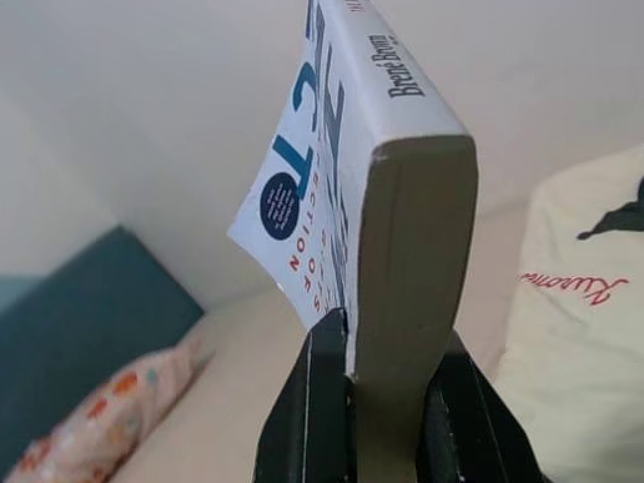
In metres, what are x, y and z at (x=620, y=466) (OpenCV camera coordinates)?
(0.234, 0.176, 0.382)

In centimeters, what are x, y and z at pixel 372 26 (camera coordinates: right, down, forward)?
(1.0, -4.3, 10.3)

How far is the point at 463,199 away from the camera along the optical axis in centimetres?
6.2

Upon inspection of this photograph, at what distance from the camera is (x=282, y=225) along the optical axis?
0.702ft

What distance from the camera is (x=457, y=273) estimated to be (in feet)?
0.214

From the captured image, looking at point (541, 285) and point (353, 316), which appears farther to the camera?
point (541, 285)

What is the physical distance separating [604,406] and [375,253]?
1.535 ft

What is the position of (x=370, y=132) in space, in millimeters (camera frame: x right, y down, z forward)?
(6, -14, 64)

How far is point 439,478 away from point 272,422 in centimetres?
2.4

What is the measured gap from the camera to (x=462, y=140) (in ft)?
0.198

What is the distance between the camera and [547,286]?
2.023 feet

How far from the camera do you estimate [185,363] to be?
131.2 centimetres

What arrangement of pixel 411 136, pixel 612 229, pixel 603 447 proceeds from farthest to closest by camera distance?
pixel 612 229 → pixel 603 447 → pixel 411 136

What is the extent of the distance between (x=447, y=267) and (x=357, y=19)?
0.068 m

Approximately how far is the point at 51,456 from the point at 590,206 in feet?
4.041

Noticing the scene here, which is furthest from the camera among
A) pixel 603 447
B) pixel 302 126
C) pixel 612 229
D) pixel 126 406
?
pixel 126 406

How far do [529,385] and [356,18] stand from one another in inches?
19.19

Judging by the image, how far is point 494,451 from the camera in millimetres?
64

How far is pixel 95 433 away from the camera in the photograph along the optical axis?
1.176m

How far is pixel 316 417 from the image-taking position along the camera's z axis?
67 millimetres

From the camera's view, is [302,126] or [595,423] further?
[595,423]
